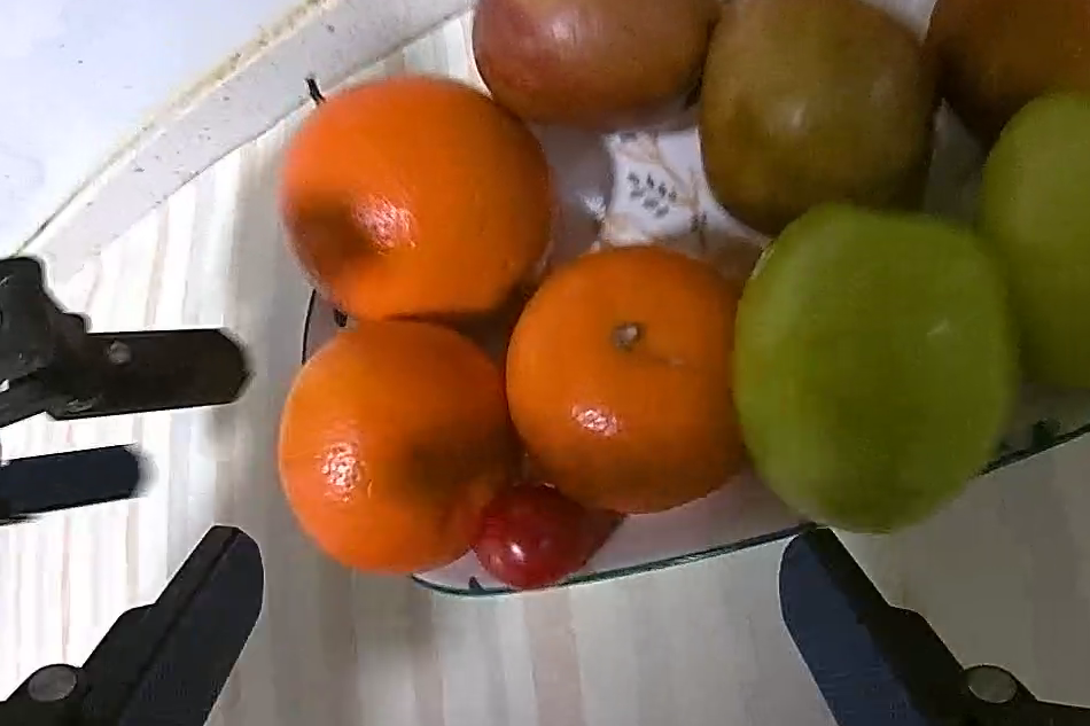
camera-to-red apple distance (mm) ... 162
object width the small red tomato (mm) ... 28
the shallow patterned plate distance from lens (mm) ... 118
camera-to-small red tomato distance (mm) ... 161
